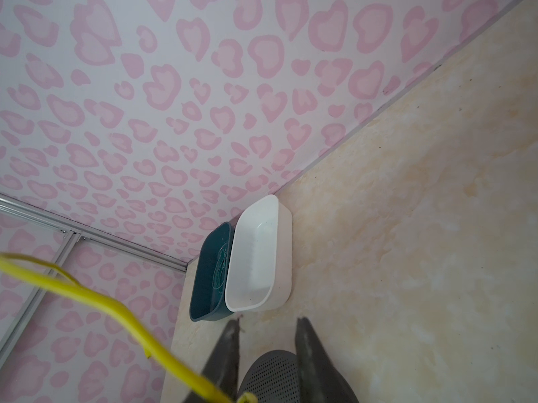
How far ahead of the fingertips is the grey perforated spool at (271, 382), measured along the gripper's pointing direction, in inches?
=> 5 in
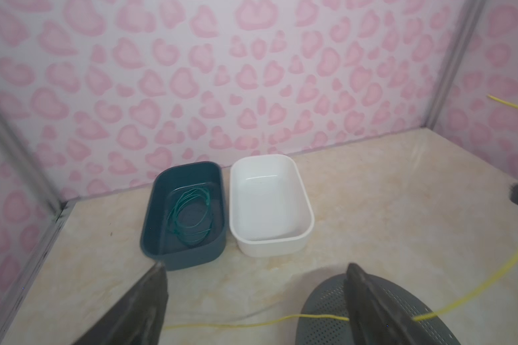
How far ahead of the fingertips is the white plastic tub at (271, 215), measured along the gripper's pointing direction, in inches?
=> 13 in
